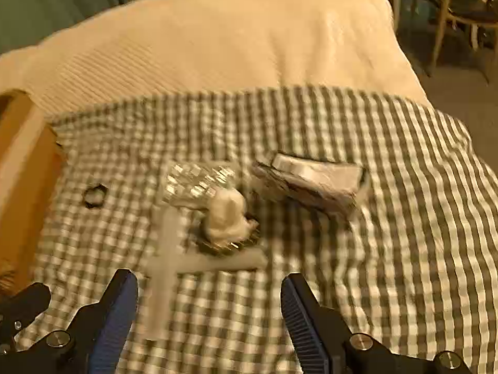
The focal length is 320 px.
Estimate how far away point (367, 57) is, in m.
0.423
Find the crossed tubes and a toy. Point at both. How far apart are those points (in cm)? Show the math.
Crossed tubes: at (165, 266), depth: about 33.5 cm
Toy: at (226, 213), depth: about 32.0 cm
Gap across the image: about 8.7 cm
Depth gap = 33.5 - 32.0 = 1.5 cm
Straight-line distance = sqrt(gap across the image^2 + depth gap^2) = sqrt(8.7^2 + 1.5^2) = 8.8 cm
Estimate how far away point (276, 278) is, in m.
0.304
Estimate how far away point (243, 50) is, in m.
0.499
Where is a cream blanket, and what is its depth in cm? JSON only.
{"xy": [236, 43], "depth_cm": 51.0}
